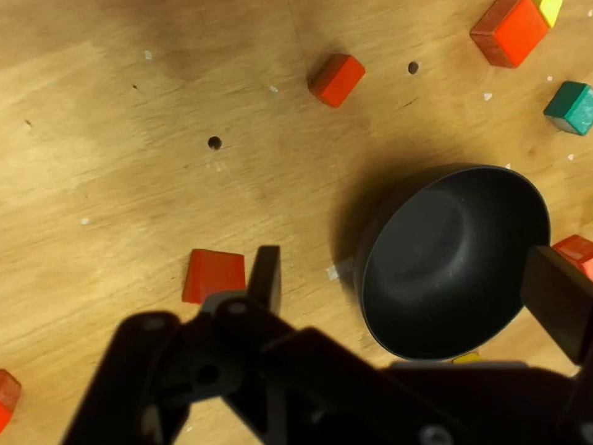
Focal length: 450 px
Q1. With a horizontal ruler's zero at the left edge of the photo, which has the larger reading, the green cube @ 574,109 or the orange-red block @ 341,73? Format: JSON
A1. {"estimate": "the green cube"}

Q2. After a 180-degree roll of the camera about its lens axis, is the red block @ 585,254 pictured to the left or right of the orange-red block @ 341,73? Format: JSON
A2. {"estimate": "left"}

Q3. After a quarter turn to the right, which edge would the red block @ 585,254 be closer to, the bottom or top? Format: JSON
A3. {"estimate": "bottom"}

Q4. A scanner reads this picture one horizontal line at a time, beginning with the bottom line. Which of the red block @ 585,254 or the orange-red block @ 341,73 does it reach first? Format: JSON
A4. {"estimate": "the red block"}

